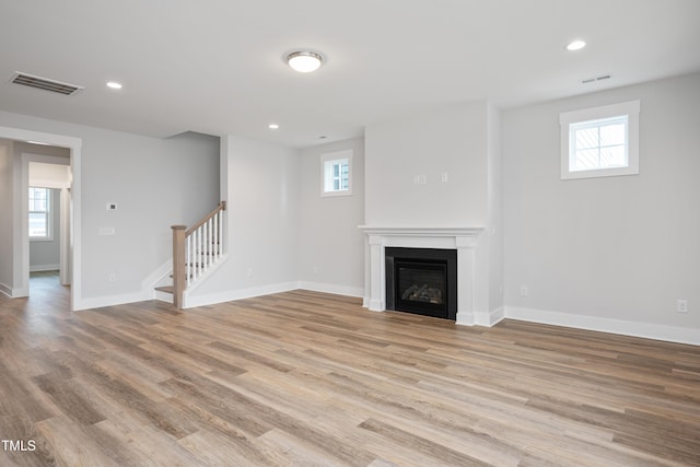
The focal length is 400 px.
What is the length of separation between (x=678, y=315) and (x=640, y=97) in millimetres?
2260

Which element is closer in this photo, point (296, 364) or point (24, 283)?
point (296, 364)

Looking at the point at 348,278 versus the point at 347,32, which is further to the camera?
the point at 348,278

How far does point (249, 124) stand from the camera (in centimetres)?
570

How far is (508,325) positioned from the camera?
468 cm

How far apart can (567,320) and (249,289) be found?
465 cm

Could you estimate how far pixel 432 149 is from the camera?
16.9 ft

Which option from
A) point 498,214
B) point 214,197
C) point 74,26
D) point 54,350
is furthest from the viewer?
point 214,197

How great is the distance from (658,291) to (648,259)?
1.10 ft

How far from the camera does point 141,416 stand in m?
2.42

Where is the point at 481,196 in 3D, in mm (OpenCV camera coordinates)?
(1574, -444, 4758)

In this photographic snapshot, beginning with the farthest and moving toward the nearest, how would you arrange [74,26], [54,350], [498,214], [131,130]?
[131,130] > [498,214] > [54,350] > [74,26]

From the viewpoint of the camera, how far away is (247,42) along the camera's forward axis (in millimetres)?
3193

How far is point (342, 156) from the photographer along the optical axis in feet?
22.5

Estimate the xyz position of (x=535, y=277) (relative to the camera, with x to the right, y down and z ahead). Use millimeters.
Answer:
(2256, 532, 4848)

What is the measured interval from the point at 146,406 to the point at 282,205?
16.2 feet

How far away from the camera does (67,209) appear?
8766 millimetres

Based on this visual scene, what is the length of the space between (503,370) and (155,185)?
5.86m

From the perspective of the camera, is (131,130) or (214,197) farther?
(214,197)

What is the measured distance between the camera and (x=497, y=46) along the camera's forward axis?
10.8 ft

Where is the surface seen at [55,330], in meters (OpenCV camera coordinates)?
(-3.30, 1.09, 4.45)

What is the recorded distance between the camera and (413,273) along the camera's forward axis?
5.38 meters

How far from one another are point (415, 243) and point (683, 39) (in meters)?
3.23
